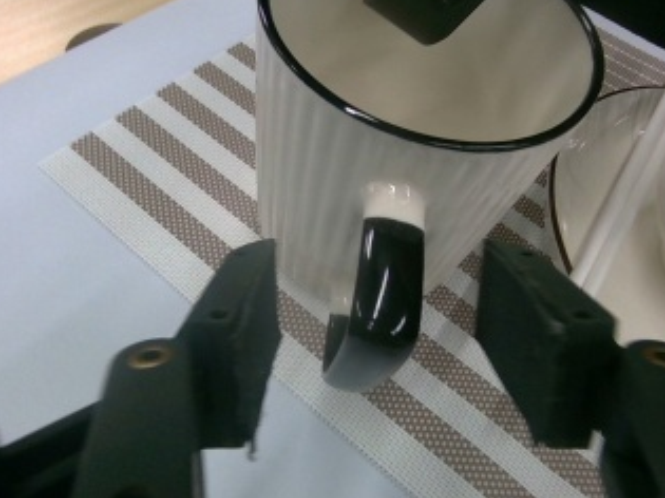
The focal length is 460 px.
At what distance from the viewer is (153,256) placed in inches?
6.87

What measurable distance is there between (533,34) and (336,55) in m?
0.07

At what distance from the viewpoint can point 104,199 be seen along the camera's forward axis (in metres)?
0.18

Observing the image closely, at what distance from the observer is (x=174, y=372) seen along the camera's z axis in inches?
2.55

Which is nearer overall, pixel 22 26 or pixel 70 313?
pixel 70 313

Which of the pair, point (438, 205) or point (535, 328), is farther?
point (438, 205)

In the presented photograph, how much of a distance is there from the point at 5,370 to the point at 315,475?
0.349 feet

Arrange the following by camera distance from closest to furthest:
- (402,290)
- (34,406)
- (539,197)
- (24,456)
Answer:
1. (24,456)
2. (402,290)
3. (34,406)
4. (539,197)

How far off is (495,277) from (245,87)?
0.569 ft

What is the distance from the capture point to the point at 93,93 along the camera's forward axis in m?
0.21

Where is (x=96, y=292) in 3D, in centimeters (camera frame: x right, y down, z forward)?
(-8.5, 1.6, 16.5)

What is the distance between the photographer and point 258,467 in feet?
0.48

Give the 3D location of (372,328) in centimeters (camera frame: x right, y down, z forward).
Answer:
(0.8, 1.5, 8.8)

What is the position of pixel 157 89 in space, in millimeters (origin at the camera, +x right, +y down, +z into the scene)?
(-83, -75, 215)

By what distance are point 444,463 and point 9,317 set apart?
156 mm

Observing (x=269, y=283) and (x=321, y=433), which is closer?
(x=269, y=283)

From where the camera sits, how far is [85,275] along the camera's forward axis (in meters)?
0.17

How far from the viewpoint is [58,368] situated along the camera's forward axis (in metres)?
0.15

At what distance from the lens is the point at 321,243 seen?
0.14 m

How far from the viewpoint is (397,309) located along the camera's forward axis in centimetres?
8.9

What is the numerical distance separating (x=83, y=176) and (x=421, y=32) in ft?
0.47

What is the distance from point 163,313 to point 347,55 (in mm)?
114

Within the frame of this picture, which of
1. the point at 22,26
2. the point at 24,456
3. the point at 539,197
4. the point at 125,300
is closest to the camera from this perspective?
the point at 24,456
